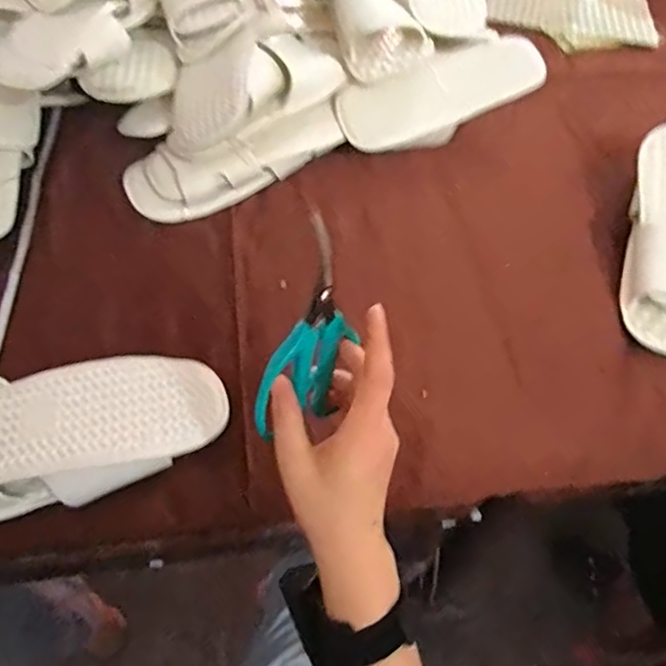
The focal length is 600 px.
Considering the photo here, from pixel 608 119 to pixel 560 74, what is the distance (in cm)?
10.3

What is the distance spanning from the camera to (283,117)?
0.678 m

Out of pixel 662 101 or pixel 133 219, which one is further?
pixel 662 101

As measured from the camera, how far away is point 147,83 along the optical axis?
2.290ft

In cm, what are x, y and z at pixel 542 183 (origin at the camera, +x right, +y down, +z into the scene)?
(26.0, -18.6, 74.0)

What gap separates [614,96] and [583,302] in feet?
1.299

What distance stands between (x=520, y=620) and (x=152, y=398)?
0.986 metres

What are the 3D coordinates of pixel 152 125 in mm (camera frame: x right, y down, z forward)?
(-208, -239, 686)

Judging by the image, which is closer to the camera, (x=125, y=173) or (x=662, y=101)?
(x=125, y=173)

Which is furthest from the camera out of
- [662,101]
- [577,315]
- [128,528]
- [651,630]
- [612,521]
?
[612,521]

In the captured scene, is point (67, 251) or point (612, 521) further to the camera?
point (612, 521)

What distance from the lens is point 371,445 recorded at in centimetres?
36.7

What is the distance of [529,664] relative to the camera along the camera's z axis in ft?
3.640

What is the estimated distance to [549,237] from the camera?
0.698m

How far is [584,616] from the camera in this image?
1.086m

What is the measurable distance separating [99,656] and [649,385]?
0.996 meters

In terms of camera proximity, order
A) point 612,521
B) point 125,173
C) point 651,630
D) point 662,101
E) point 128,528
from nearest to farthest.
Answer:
point 128,528 < point 125,173 < point 662,101 < point 651,630 < point 612,521

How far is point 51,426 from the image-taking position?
0.479 meters

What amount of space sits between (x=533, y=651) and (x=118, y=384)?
99.6 centimetres

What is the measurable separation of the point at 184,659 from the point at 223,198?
913 millimetres

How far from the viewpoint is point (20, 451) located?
46.6cm

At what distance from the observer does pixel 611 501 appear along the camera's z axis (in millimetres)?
1153

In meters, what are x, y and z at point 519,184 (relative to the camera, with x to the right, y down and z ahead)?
(0.230, -0.184, 0.734)
